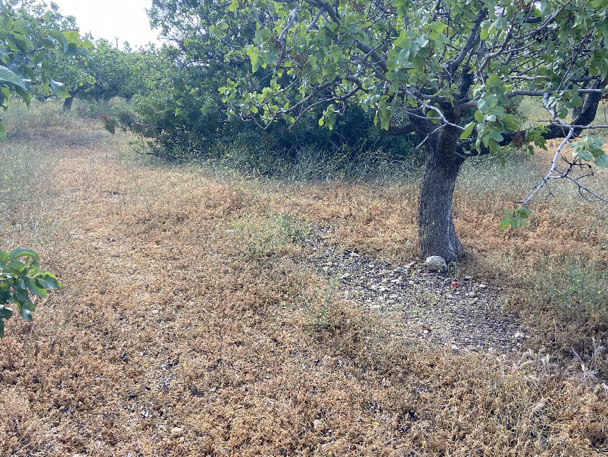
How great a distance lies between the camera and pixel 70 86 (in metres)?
15.8

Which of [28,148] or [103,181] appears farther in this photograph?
[28,148]

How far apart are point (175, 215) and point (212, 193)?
41.0 inches

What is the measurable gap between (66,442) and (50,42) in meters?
2.71

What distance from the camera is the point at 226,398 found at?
3.67 m

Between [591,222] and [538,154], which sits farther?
[538,154]

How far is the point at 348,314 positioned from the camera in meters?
4.60

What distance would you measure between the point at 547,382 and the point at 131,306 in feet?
13.3

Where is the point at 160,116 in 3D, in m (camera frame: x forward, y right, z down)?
(11.47, -3.69, -2.89)

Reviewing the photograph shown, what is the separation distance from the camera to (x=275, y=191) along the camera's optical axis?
8.37 m

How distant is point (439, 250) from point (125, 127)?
10.9m

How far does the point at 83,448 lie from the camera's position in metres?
3.24

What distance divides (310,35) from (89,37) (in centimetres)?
2024

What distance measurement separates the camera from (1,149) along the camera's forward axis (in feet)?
38.3

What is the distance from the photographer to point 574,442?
10.3ft

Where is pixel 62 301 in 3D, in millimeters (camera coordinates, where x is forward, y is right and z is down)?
(4756, -2567, 771)

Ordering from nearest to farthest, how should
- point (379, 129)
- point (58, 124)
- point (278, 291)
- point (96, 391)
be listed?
point (96, 391), point (278, 291), point (379, 129), point (58, 124)

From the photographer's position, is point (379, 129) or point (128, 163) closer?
point (379, 129)

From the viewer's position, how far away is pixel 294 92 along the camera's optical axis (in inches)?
389

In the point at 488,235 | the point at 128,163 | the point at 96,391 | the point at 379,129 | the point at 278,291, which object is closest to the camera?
the point at 96,391

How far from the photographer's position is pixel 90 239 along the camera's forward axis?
6469mm

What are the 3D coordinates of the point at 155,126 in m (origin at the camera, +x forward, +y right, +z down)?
(11.80, -3.94, -2.70)

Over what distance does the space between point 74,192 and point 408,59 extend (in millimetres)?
7659
